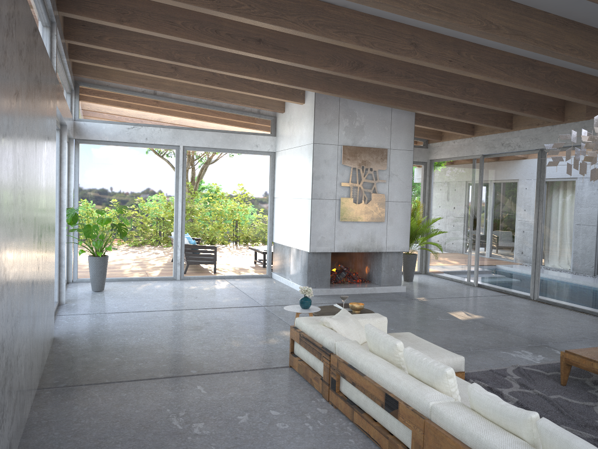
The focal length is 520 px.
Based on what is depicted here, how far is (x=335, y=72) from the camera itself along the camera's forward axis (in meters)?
7.18

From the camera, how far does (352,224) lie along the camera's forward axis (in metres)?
9.40

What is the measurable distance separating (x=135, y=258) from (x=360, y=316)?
6156mm

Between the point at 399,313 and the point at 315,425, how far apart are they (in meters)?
4.32

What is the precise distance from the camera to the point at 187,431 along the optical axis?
374cm

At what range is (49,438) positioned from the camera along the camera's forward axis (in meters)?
3.56

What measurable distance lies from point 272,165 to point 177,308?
4266 millimetres

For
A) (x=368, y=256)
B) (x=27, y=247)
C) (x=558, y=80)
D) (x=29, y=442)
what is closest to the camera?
(x=29, y=442)

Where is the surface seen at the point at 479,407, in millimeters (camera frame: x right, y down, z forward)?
(1013, 1029, 2912)

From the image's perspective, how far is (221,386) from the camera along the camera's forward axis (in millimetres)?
4642

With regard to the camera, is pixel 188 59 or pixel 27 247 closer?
pixel 27 247

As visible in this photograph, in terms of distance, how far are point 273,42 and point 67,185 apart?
16.5 feet

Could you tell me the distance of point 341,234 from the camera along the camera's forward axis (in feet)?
30.6

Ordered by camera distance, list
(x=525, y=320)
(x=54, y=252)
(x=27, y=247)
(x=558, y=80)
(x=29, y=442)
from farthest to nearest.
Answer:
(x=525, y=320), (x=558, y=80), (x=54, y=252), (x=27, y=247), (x=29, y=442)

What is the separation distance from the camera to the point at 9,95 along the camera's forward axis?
2.94m

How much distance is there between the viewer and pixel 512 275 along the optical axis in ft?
32.7

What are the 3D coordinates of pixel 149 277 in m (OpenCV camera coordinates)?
(-2.96, 1.05, 10.22)

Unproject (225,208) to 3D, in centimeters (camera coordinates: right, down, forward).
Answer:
(-152, -33, 1073)

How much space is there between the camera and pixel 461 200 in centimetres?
1127

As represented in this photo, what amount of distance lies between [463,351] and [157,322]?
12.8ft

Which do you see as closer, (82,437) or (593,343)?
(82,437)

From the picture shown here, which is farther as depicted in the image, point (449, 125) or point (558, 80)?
point (449, 125)

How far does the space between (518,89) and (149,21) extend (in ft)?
18.8
